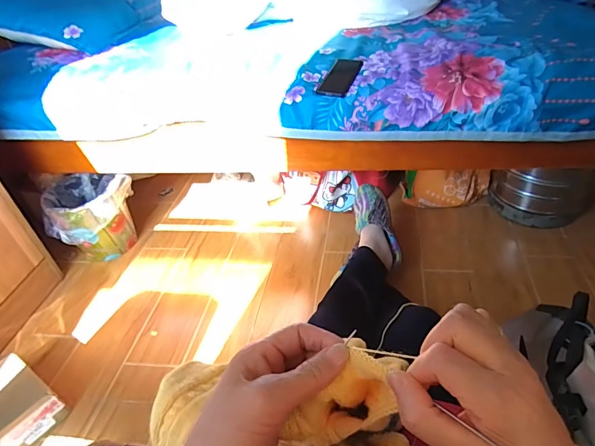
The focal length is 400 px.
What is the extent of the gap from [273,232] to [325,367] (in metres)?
1.146

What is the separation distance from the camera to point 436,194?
4.430 feet

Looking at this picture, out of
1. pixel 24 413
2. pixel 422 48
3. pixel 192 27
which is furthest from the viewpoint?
pixel 192 27

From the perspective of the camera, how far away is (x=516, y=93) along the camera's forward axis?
0.907 meters

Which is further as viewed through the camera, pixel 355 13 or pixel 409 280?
pixel 355 13

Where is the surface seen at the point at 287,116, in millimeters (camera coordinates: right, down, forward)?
(-23, -274, 1049)

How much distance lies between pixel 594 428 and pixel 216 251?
3.625ft

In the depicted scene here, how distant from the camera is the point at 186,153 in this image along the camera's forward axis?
141.4 centimetres

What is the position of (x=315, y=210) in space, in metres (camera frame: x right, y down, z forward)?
(0.070, -0.047, 1.481)

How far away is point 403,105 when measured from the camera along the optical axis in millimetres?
979

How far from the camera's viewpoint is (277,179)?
1.555 metres

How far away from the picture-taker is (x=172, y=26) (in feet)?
5.184

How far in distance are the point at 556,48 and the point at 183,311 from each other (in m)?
1.205

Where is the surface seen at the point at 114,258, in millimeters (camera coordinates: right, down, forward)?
(-599, 116, 1406)

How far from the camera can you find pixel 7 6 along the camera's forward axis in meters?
1.405

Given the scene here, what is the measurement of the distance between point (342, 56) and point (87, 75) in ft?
2.424

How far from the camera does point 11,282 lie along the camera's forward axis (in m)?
1.179

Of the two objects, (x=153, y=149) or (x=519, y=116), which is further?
(x=153, y=149)

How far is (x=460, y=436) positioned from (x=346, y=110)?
888 millimetres

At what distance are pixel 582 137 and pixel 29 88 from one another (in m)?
1.485

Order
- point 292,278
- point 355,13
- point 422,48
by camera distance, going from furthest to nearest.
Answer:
point 355,13 → point 292,278 → point 422,48

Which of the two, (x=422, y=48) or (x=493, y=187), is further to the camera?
(x=493, y=187)

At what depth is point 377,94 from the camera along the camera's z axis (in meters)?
0.993
